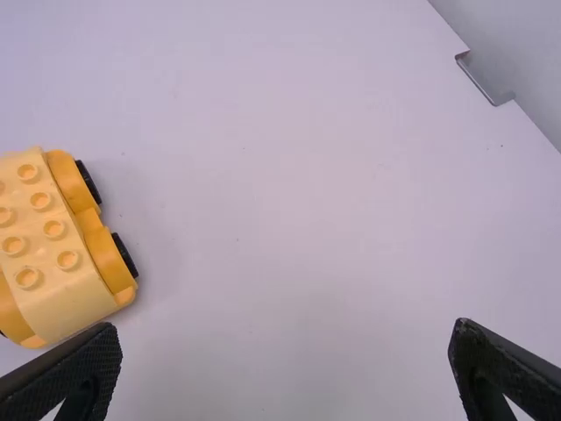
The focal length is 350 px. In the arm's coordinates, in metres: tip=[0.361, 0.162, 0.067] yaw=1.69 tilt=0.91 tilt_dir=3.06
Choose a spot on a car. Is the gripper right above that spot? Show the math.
Car: at (52, 245)
Where the gripper would land: (239, 356)
Error right in the image ~ -0.090 m
Error up in the image ~ 0.044 m
Image right, in the arm's axes = (cos(yaw), sin(yaw)) = (cos(1.69), sin(1.69)) = (-0.119, 0.993)
Image up, in the arm's axes = (-sin(yaw), cos(yaw)) = (-0.993, -0.119)
Move = error right * image right + error up * image up = -0.090 * (-0.119, 0.993) + 0.044 * (-0.993, -0.119) = (-0.033, -0.095) m
Goal = tip + move = (0.361, 0.162) + (-0.033, -0.095) = (0.328, 0.067) m
Length of the move = sqrt((-0.033)**2 + (-0.095)**2) = 0.101 m
Lined up (within 0.02 m)? 0.101 >= 0.02, so no
